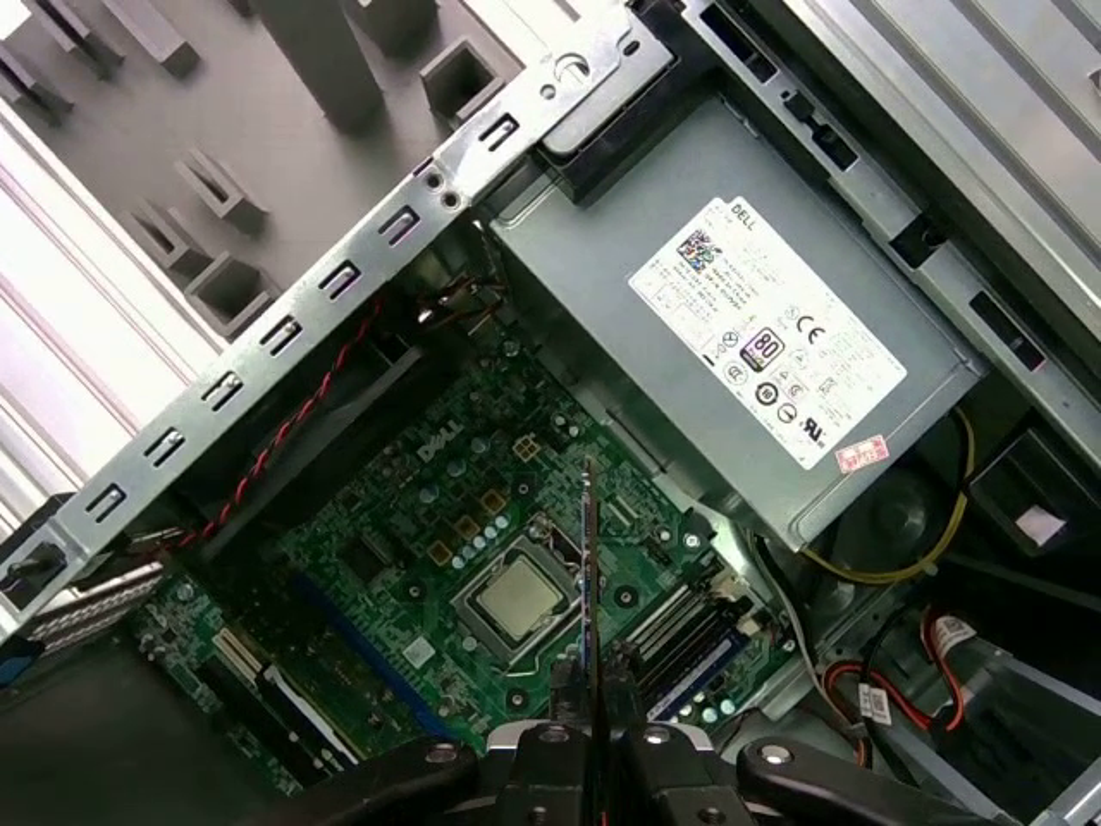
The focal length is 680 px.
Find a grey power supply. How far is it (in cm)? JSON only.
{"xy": [757, 310], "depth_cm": 20.1}
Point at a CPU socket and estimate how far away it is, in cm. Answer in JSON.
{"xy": [518, 603], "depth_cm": 33.5}
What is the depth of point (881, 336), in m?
0.201
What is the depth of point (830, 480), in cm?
20.1
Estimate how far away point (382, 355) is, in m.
0.202
